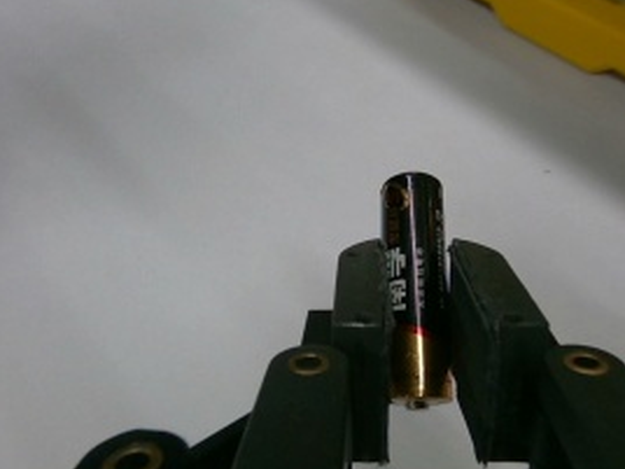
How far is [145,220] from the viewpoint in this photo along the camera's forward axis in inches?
8.08

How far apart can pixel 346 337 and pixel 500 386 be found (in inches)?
0.92

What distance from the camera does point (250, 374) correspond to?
0.536 feet

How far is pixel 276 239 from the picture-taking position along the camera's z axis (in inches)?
7.46

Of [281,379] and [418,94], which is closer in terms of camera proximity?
[281,379]

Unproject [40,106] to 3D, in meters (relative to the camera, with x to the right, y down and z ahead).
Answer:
(-0.125, -0.059, 0.253)

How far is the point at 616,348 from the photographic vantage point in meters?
0.14

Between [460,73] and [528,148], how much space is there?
0.05 metres

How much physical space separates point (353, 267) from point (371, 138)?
12.9 cm

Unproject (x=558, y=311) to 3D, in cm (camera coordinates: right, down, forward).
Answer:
(8.0, 2.5, 15.5)

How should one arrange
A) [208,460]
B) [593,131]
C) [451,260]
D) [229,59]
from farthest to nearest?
[229,59], [593,131], [451,260], [208,460]

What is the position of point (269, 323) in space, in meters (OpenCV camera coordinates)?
(-0.014, 0.030, 0.172)

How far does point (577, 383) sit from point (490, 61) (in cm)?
19.3

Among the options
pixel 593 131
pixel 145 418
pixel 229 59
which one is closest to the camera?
pixel 145 418

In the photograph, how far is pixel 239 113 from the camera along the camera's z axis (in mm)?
229

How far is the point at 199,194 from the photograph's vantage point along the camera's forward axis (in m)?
0.21

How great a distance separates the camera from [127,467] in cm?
5.9

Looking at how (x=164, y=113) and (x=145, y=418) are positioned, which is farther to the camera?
(x=164, y=113)

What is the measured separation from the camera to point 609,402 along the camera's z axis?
0.184 feet

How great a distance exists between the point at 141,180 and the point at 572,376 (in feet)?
0.62

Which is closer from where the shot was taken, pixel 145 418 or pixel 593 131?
pixel 145 418

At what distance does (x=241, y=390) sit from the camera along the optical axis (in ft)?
0.53

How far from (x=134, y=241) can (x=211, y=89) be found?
0.08 m
